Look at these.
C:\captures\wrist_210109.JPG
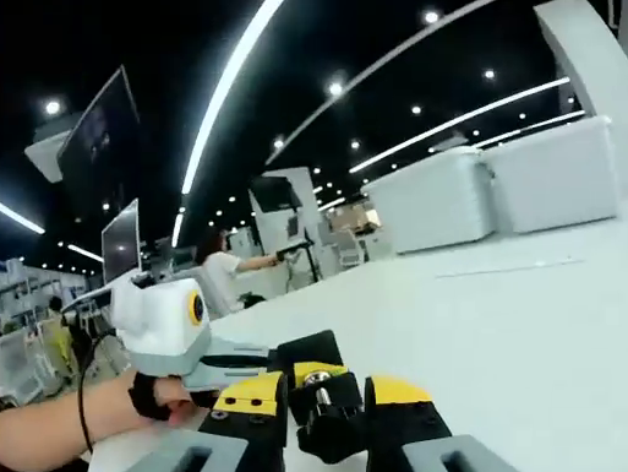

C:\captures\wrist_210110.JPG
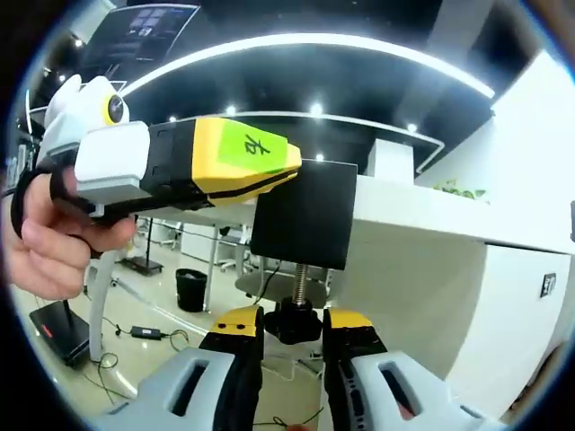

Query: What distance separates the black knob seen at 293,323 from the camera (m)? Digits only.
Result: 0.09
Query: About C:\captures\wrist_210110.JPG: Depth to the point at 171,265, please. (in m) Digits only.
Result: 1.83
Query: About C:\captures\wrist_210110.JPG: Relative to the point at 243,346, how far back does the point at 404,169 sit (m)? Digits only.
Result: 3.07
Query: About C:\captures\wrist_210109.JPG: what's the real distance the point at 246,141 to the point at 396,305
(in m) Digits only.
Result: 3.96
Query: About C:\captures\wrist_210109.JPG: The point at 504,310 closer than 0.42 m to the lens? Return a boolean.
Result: True
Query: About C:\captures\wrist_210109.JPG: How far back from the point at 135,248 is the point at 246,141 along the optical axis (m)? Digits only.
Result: 3.15
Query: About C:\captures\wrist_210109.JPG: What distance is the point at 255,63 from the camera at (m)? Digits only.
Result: 2.32
